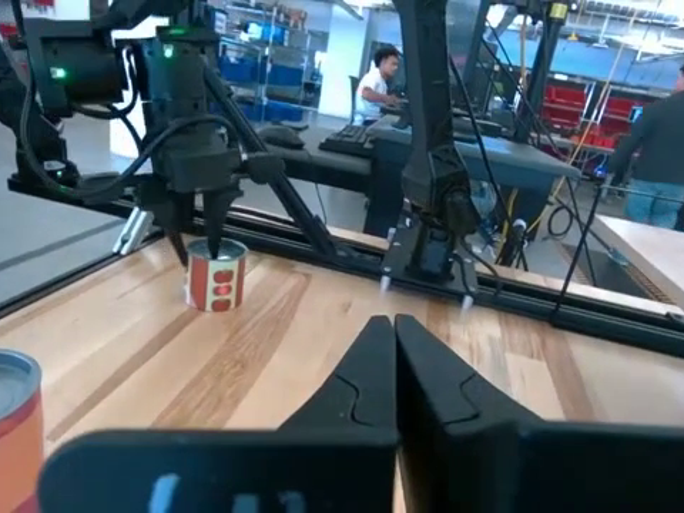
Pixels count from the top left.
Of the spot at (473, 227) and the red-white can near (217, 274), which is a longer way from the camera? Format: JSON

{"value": "spot at (473, 227)"}

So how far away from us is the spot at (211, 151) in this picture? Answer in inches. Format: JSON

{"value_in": 15.8}

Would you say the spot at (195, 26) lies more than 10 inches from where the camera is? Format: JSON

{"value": true}

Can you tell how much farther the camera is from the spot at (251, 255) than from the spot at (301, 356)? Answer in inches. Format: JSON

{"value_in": 7.7}

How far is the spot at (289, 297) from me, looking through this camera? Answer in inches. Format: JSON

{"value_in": 20.9}

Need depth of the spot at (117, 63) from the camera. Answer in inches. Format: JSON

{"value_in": 15.1}

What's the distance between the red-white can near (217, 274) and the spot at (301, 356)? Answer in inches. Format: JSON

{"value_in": 4.8}

